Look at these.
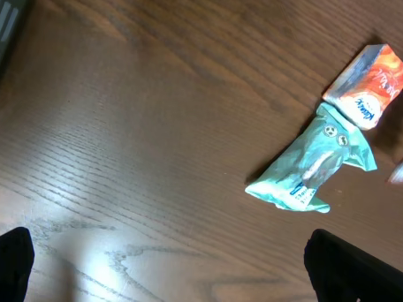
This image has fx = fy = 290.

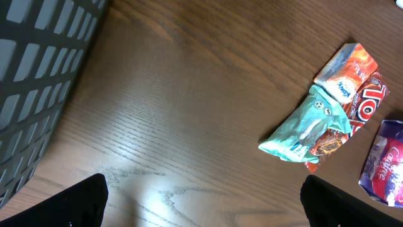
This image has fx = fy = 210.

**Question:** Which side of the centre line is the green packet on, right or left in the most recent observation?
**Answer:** Right

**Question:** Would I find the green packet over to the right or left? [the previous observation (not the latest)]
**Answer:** Right

